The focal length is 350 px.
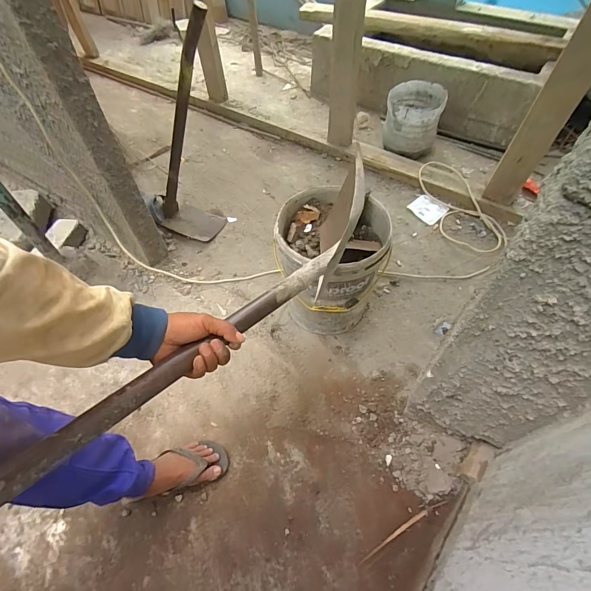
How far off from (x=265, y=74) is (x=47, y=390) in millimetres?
2015

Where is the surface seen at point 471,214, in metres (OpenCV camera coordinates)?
(0.708, -0.328, 1.418)

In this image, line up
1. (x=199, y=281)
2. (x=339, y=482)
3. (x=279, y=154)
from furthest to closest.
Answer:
(x=279, y=154) → (x=199, y=281) → (x=339, y=482)

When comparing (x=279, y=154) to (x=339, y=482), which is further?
(x=279, y=154)

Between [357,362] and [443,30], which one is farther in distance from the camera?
[443,30]

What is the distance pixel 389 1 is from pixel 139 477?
267.6 cm

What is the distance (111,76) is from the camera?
216.5 cm

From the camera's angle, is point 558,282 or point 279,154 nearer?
point 558,282

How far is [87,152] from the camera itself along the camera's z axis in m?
0.901

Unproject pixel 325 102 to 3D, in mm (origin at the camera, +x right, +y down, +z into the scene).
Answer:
(166, -1051, 1917)

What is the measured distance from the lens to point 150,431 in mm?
962

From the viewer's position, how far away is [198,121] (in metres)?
1.874

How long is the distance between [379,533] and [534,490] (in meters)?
0.432

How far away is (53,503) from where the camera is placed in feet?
2.207

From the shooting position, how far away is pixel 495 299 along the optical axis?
466 millimetres

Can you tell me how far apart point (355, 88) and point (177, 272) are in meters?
1.004

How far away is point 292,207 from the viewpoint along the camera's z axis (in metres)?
0.998

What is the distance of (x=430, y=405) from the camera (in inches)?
30.25

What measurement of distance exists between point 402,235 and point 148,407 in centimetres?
106.4

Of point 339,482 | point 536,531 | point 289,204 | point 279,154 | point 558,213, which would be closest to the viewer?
point 558,213

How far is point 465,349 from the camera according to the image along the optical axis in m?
0.575

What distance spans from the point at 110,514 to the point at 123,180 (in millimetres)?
876

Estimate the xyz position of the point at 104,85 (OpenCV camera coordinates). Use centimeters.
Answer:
(-115.2, -126.6, 212.1)
